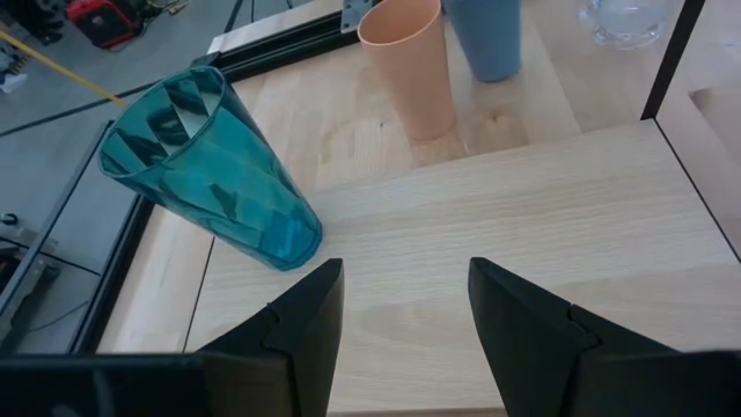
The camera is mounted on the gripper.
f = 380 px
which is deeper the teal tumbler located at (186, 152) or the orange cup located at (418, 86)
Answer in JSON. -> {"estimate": "orange cup"}
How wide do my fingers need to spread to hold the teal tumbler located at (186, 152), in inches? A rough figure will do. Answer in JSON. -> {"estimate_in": 3}
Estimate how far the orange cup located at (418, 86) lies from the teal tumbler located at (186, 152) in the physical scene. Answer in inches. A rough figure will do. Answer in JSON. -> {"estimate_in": 9}
